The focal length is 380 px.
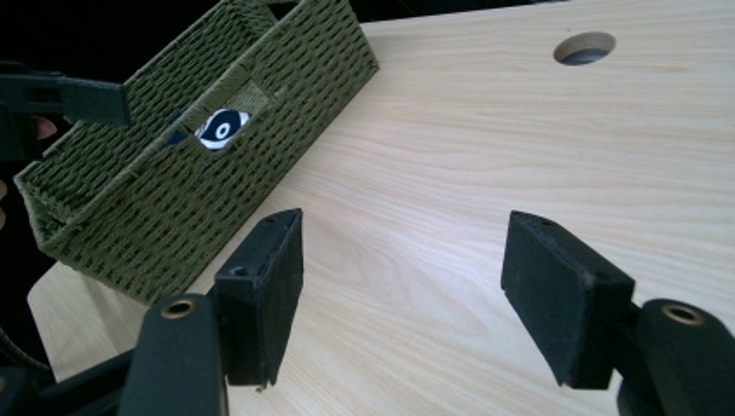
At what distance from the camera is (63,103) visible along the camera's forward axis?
21.8 cm

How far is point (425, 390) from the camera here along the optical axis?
22.4 centimetres

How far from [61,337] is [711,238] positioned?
0.598 m

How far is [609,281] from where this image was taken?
6.5 cm

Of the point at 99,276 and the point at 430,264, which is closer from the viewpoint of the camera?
the point at 430,264

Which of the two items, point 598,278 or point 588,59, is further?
point 588,59

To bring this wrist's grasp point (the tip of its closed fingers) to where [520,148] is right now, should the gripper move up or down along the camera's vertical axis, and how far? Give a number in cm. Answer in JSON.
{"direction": "up", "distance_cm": 5.5}

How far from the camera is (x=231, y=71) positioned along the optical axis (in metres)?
0.356

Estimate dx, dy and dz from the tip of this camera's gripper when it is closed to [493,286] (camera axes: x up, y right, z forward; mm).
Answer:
(-45, 73, 133)

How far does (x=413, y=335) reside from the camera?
9.77 inches

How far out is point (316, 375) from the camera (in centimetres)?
26.1

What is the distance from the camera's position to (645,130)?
0.266 meters

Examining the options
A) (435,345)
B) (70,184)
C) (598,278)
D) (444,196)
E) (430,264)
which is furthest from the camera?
(70,184)

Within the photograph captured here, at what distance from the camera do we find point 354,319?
27.5 cm

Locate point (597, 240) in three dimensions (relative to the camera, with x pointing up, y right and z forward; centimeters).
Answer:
(-2.0, 14.4, 23.5)

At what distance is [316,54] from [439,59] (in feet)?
0.464

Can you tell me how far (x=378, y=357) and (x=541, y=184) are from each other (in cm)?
17.0

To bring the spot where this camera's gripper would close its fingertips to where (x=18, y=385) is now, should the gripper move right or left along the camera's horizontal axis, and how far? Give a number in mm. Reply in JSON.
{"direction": "left", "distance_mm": 59}

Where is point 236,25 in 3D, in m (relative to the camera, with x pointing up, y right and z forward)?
(0.288, -0.205, 0.591)

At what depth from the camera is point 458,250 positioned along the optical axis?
0.273 meters

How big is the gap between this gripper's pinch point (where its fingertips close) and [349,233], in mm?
220

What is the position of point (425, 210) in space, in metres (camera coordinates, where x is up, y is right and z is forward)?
(-0.002, 0.048, 0.308)

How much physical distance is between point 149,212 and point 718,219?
411 millimetres

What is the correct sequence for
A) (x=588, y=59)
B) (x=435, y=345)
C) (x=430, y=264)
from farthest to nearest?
(x=588, y=59) > (x=430, y=264) > (x=435, y=345)

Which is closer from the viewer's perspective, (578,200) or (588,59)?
(578,200)

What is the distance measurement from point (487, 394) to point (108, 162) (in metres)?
0.547

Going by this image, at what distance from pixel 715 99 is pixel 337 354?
12.40 inches
